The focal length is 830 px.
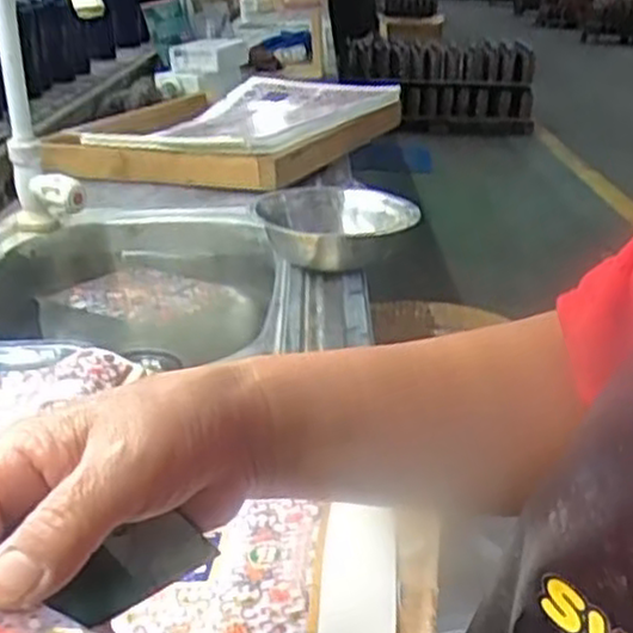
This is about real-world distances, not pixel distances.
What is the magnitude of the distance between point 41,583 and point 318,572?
0.175 metres

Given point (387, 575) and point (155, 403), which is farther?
point (387, 575)

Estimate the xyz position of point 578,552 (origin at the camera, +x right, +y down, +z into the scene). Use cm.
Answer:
(7.2, 6.4, 21.5)

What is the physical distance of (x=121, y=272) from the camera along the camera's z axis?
977mm

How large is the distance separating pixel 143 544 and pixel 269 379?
77mm

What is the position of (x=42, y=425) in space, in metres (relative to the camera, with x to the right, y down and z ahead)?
(-0.091, 0.037, 0.282)

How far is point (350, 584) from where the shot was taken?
383mm

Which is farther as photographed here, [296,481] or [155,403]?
[296,481]

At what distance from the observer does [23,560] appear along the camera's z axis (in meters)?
0.246

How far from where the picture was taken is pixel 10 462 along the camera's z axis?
0.275m

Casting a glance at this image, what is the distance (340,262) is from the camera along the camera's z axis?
796 mm

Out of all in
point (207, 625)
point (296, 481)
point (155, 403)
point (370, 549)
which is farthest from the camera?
point (370, 549)

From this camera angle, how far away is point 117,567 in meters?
0.302

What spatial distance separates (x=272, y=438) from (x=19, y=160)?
2.487 feet

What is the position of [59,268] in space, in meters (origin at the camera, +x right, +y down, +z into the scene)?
(-0.286, -0.048, 0.973)

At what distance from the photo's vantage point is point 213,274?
1.013 m

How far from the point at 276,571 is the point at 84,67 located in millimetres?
1915

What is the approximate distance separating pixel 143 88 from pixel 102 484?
1.503m

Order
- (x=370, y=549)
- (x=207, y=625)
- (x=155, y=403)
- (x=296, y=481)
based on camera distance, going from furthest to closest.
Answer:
(x=370, y=549) → (x=207, y=625) → (x=296, y=481) → (x=155, y=403)

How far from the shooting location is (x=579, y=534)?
0.693 feet

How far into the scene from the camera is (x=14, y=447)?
0.277 m

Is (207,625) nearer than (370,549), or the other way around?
(207,625)
